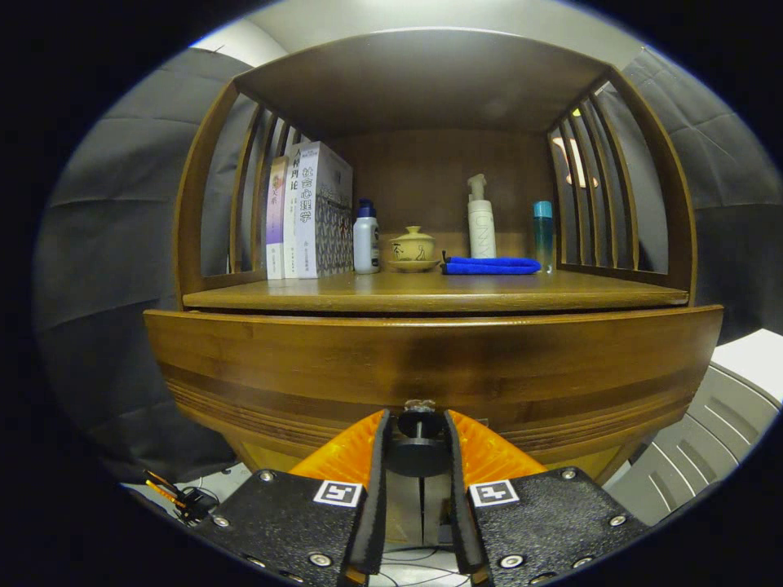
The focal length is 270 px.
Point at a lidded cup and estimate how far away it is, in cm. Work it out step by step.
Pixel: (412, 244)
Edge pixels: (391, 249), (435, 249)
Size in pixels = 435 - 391 = 44 px
Actual size ≈ 6.9 cm
Depth = focal length * actual size / size in pixels = 270 * 6.9 / 44 = 42.3 cm
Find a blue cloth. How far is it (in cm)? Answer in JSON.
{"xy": [491, 265], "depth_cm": 35.7}
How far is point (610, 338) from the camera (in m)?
0.154
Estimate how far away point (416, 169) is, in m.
0.489
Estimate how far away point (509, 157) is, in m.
0.464
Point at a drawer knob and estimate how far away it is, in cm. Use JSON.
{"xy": [417, 447], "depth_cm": 11.6}
